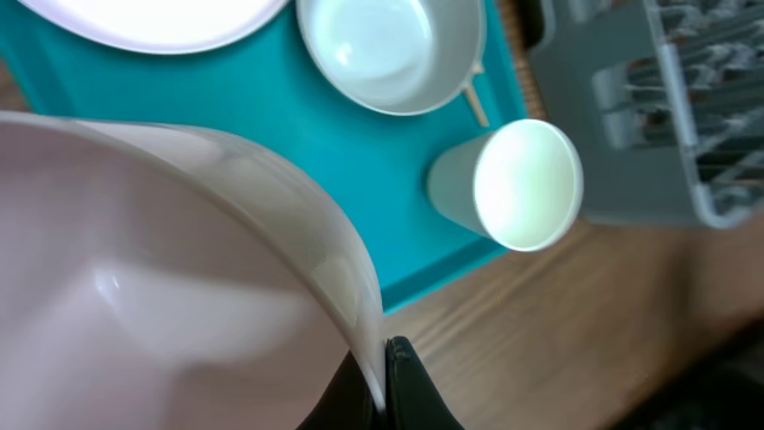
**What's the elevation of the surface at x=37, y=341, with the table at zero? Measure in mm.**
It's 157 mm up.

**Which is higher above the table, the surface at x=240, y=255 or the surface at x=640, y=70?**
It's the surface at x=240, y=255.

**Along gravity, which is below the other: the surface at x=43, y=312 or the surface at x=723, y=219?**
It's the surface at x=723, y=219.

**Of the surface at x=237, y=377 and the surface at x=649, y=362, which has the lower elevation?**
It's the surface at x=649, y=362.

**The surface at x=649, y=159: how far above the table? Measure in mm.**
Its height is 77 mm.

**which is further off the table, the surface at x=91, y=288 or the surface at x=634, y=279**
It's the surface at x=91, y=288.

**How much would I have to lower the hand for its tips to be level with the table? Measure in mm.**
The drop is 193 mm.

